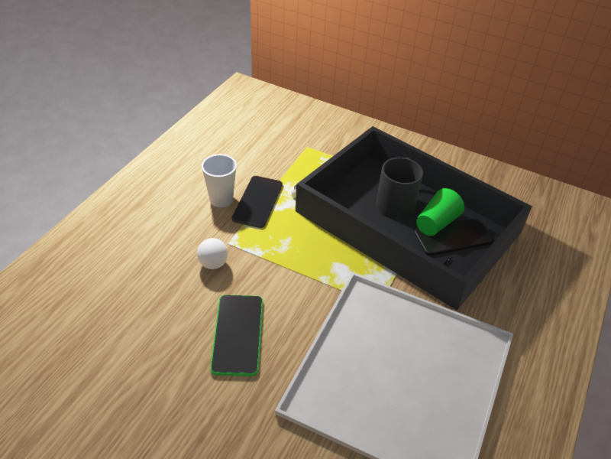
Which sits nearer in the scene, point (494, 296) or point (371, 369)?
point (371, 369)

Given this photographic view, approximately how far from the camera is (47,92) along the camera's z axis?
8.635ft

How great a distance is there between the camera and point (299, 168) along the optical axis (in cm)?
137.1

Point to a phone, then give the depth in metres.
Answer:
[237, 336], 1.048 metres

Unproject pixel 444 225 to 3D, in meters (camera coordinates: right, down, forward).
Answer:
(0.272, -0.008, 1.216)

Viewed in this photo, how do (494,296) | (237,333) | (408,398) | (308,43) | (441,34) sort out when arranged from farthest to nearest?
1. (308,43)
2. (441,34)
3. (494,296)
4. (237,333)
5. (408,398)

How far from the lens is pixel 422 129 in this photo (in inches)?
62.59

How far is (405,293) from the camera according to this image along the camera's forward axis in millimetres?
1123

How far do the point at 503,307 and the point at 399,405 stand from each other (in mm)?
295

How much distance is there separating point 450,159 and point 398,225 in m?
0.266

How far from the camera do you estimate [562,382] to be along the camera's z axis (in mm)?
1024

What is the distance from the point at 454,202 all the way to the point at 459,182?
75 millimetres

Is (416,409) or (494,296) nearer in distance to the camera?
(416,409)

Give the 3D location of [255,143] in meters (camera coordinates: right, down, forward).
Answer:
(-0.115, -0.197, 1.430)

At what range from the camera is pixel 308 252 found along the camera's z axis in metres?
1.198

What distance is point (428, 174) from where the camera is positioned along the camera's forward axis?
132.4 centimetres

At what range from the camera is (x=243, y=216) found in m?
1.247

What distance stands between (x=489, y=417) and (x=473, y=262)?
331mm
